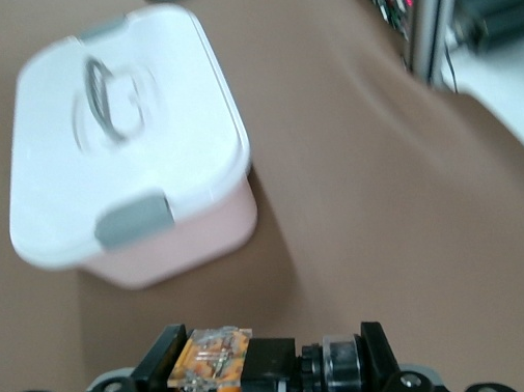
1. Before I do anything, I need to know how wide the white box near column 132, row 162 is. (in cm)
I'd estimate 23.4 centimetres.
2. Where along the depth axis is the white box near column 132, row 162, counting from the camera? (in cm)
Close to 38.4 centimetres.
